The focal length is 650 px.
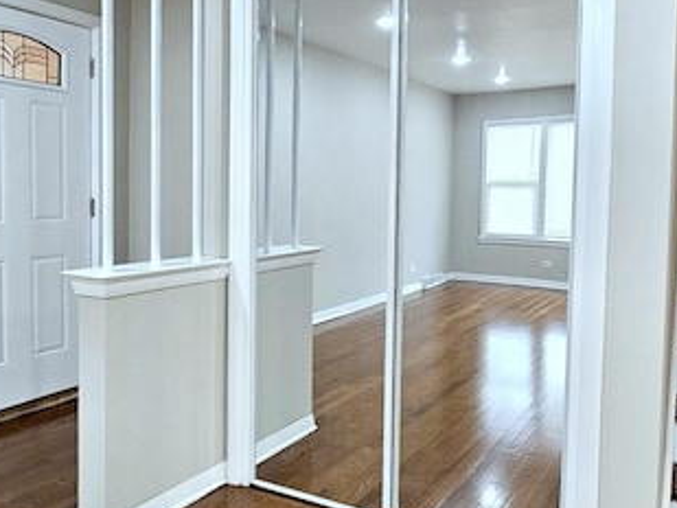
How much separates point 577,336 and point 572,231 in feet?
1.08

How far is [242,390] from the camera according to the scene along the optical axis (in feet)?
8.98

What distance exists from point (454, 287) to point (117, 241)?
207 centimetres

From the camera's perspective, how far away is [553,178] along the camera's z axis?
2.70m

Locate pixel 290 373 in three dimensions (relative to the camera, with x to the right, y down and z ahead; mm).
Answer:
(-215, 538, 2983)

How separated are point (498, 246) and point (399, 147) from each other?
107 centimetres

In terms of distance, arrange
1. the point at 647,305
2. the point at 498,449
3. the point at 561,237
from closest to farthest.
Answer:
the point at 647,305, the point at 561,237, the point at 498,449

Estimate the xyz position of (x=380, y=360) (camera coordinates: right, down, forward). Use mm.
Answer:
(183, 451, 2801)

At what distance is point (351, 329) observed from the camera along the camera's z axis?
291 cm

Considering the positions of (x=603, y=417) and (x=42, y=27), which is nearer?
(x=603, y=417)

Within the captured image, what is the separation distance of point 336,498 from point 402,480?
0.29m

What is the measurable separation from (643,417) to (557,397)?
158cm

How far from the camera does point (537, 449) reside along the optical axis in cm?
295

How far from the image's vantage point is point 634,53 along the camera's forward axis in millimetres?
1863

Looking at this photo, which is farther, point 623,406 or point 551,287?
point 551,287

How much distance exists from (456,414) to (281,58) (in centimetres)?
196

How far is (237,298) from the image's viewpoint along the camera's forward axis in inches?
107

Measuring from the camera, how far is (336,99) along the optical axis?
3.01 metres

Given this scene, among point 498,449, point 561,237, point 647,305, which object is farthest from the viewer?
point 498,449

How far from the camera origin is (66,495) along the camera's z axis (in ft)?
8.69

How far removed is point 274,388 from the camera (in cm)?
291

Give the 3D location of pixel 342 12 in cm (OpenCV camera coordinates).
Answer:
(2, -104, 270)

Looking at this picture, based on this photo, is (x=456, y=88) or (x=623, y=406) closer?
(x=623, y=406)
